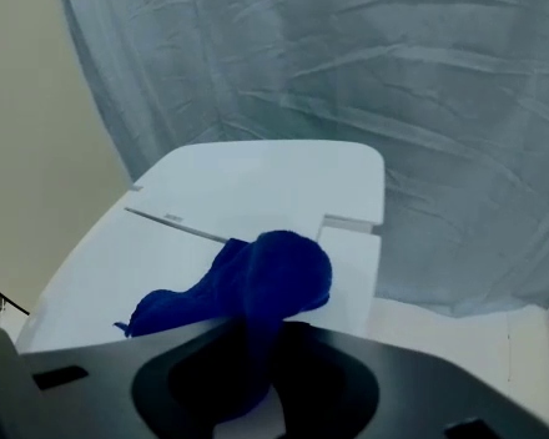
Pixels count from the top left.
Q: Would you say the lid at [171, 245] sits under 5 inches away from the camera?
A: No.
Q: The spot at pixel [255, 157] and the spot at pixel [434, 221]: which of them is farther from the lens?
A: spot at pixel [434, 221]
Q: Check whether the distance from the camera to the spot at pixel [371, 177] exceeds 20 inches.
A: No.
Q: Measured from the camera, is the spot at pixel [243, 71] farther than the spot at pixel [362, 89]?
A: Yes.
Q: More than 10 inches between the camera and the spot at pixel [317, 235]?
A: No.
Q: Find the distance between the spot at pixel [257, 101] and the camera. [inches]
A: 13.8
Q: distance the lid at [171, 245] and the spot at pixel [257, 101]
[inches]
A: 12.9
